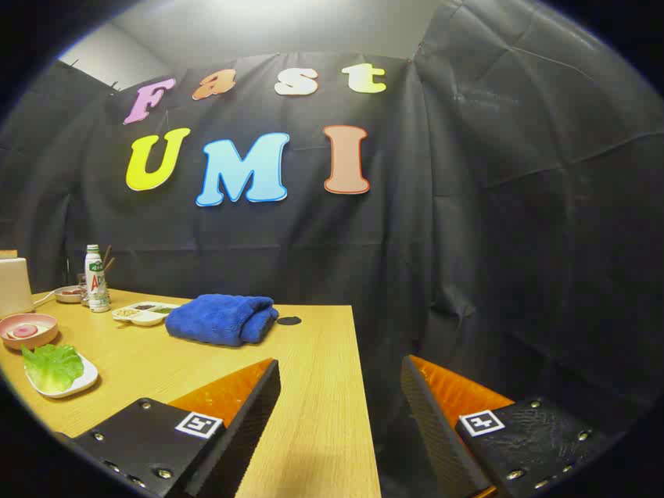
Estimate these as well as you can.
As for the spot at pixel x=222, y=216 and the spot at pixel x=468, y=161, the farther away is the spot at pixel x=222, y=216.
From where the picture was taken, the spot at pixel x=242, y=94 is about 71.9 centimetres away.
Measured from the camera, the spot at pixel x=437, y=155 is 63.6 centimetres away.
